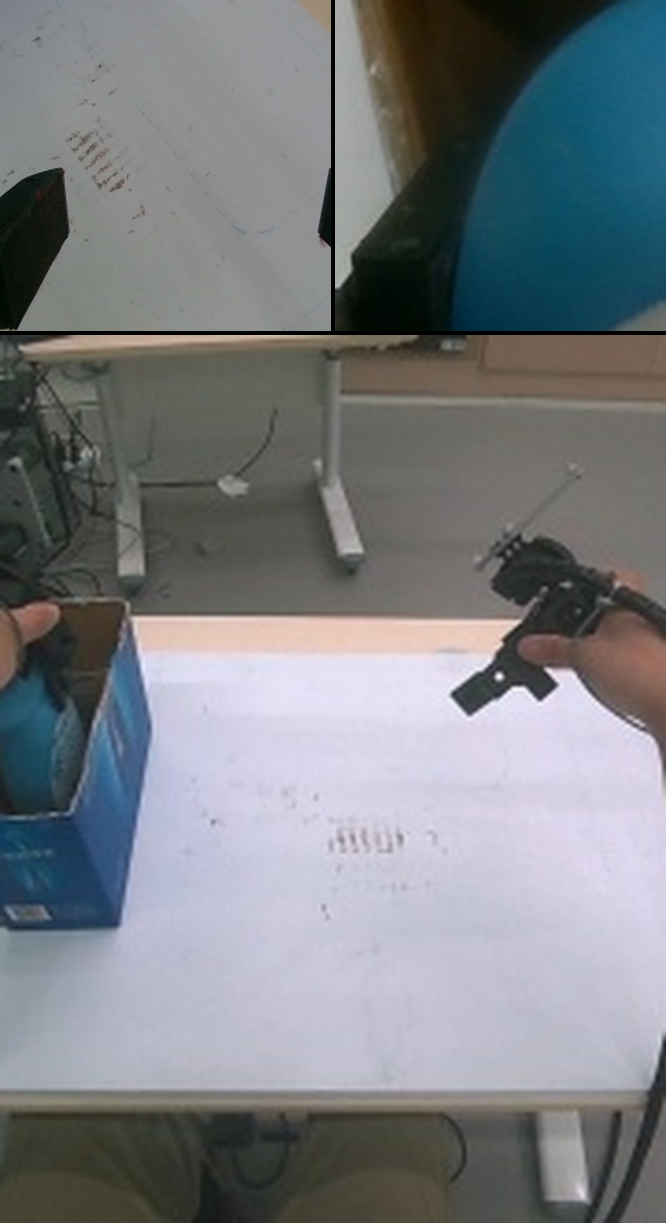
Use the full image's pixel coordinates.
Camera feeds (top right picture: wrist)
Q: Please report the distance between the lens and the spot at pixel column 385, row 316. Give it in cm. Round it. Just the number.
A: 8
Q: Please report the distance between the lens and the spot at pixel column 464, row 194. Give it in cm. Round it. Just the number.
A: 9
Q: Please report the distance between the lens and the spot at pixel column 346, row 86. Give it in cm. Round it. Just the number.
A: 31
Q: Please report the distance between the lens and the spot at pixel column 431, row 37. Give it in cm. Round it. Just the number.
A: 15
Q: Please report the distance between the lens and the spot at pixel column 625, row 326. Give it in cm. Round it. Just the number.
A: 7
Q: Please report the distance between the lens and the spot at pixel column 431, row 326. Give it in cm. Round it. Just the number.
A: 8
